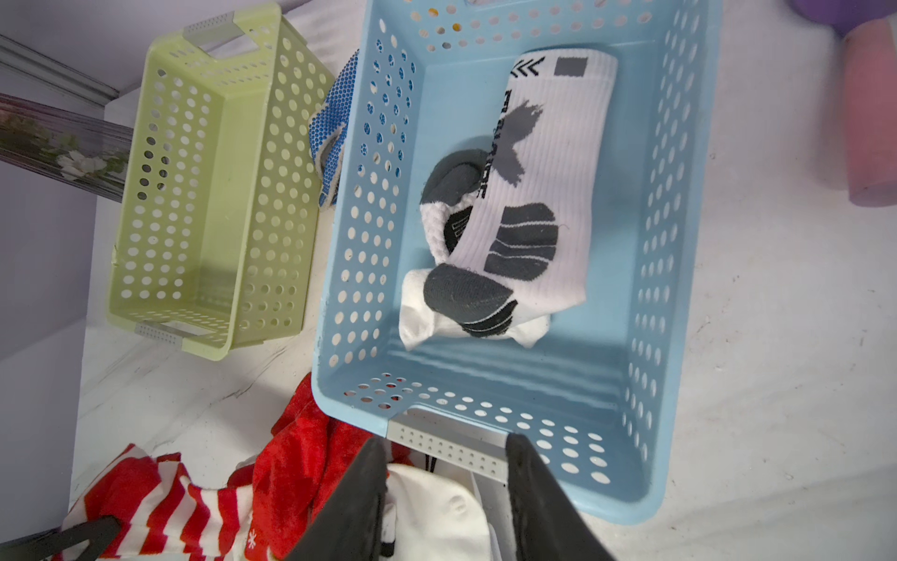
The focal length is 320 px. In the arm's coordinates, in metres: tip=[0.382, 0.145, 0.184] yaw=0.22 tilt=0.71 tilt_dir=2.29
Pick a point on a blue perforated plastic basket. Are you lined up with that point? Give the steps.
Blue perforated plastic basket: at (679, 243)
Going straight down, the gripper lands at: (524, 374)
Error right in the picture: about 0.086 m
Error up in the picture: about 0.073 m
Picture right, in the arm's axes = (cos(yaw), sin(yaw)) = (cos(0.22), sin(0.22)) = (0.976, 0.218)
Picture up, in the arm's axes = (-sin(yaw), cos(yaw)) = (-0.218, 0.976)
Move = error right * picture right + error up * picture up = 0.086 * (0.976, 0.218) + 0.073 * (-0.218, 0.976) = (0.068, 0.090) m
Target = tip + move = (0.382, 0.145) + (0.068, 0.090) = (0.450, 0.235) m
Length of the move = sqrt(0.068^2 + 0.090^2) = 0.113 m
Lined up (within 0.02 m)? 0.113 >= 0.02, so no
